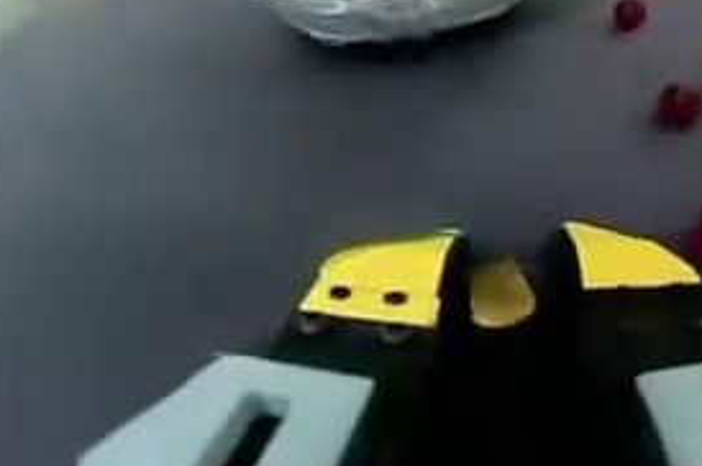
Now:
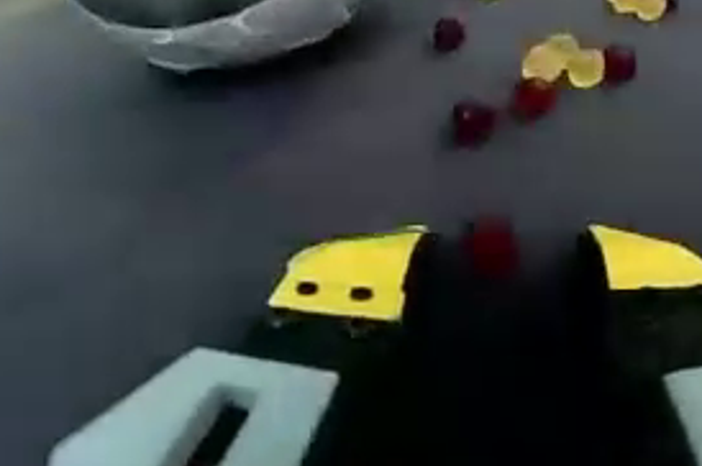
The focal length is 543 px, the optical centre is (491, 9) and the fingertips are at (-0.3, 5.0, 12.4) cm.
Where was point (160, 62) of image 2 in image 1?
[315, 33]
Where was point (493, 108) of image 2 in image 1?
[698, 93]
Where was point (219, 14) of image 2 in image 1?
out of view
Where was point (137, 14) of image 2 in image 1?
out of view
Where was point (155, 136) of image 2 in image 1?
[296, 111]
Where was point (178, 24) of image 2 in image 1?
out of view
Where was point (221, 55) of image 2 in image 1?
[393, 27]
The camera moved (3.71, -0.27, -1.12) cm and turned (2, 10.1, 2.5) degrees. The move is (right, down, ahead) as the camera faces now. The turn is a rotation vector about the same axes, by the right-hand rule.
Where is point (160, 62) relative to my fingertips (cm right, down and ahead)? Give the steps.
Match in image 1: (315, 33)
Lens distortion: too large to triangulate
Depth by eye ~ 20.7 cm
Right of the camera ~ -14.6 cm
Down from the camera ~ 2.4 cm
Offset = (right, down, depth) - fingertips = (-14.6, 2.4, 20.7) - (-0.3, 5.0, 12.4) = (-14.3, -2.6, 8.3) cm
Would closing now pinch that exact spot? no
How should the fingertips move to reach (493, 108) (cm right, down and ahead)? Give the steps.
Match in image 1: (698, 93)
Lens distortion: too large to triangulate
Depth by eye ~ 17.8 cm
Right of the camera = (x - centre x) * depth / focal length = (493 - 491) * 17.8 / 543 = 0.1 cm
Down from the camera = (y - centre y) * depth / focal length = (108 - 9) * 17.8 / 543 = 3.2 cm
Offset = (right, down, depth) - fingertips = (0.1, 3.2, 17.8) - (-0.3, 5.0, 12.4) = (0.4, -1.8, 5.4) cm
Would closing now pinch that exact spot? no
